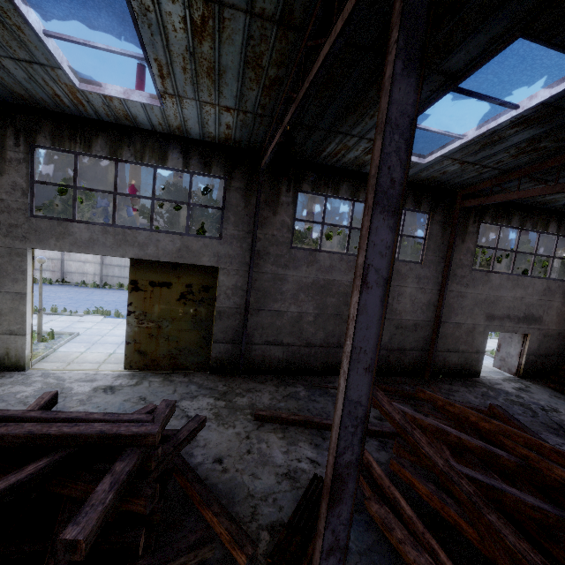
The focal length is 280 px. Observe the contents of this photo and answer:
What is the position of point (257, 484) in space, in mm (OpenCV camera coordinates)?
(-507, 4061, 5688)

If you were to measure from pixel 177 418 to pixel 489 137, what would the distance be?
36.3ft

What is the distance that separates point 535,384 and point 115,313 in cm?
2150

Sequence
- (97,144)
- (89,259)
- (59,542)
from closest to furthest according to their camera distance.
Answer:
1. (59,542)
2. (97,144)
3. (89,259)

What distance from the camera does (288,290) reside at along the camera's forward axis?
34.0 feet

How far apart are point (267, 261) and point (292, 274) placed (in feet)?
3.50

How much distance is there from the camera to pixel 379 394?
5.71 m

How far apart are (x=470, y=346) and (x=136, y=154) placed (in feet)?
49.4

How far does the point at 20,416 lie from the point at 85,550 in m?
2.46

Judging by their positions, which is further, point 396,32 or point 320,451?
point 320,451

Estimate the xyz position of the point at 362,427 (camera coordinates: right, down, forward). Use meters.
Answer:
(0.65, 1.17, 2.28)

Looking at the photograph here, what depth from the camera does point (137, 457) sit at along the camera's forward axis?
384cm

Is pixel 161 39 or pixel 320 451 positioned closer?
pixel 161 39

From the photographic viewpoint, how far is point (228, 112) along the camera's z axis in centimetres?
740

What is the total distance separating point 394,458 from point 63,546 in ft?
18.6

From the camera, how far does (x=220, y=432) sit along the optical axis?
23.4 ft

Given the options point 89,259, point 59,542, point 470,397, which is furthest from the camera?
point 89,259

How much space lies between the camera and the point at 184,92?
6.73 m

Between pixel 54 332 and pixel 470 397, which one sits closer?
pixel 470 397

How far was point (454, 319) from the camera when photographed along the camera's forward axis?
12.2m

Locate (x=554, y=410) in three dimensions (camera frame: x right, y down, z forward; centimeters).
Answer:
(1020, 478, 1058)

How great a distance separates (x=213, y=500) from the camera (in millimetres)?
4953

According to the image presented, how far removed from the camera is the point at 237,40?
5.10 m
